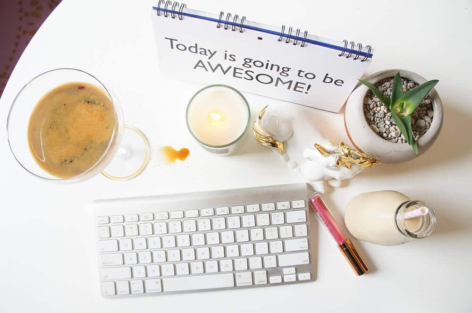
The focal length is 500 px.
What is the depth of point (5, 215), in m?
0.666
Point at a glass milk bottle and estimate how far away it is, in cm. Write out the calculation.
Location: (388, 217)
Opposite edges: (344, 215), (435, 221)
Apparent span = sqrt((435 - 344)**2 + (221 - 215)**2) = 91 px
Real span ~ 10.8 cm
Distance from the camera = focal length * real span / apparent span = 500 * 10.8 / 91 = 59.3 cm
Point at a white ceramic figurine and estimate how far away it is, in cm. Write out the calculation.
Location: (307, 147)
Opposite edges: (257, 117), (355, 174)
Apparent span = sqrt((355 - 257)**2 + (174 - 117)**2) = 113 px
Real span ~ 13.9 cm
Distance from the camera = focal length * real span / apparent span = 500 * 13.9 / 113 = 61.5 cm
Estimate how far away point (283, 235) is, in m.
0.637
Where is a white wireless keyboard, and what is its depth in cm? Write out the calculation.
Location: (205, 240)
Opposite edges: (99, 249), (308, 232)
Apparent span = sqrt((308 - 99)**2 + (249 - 232)**2) = 210 px
Real span ~ 27.1 cm
Distance from the camera = focal length * real span / apparent span = 500 * 27.1 / 210 = 64.5 cm
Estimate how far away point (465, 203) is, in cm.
65.4
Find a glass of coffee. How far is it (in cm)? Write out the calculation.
Location: (73, 129)
Opposite edges: (12, 104), (147, 160)
Apparent span = sqrt((147 - 12)**2 + (160 - 104)**2) = 146 px
Real span ~ 17.4 cm
Distance from the camera = focal length * real span / apparent span = 500 * 17.4 / 146 = 59.6 cm
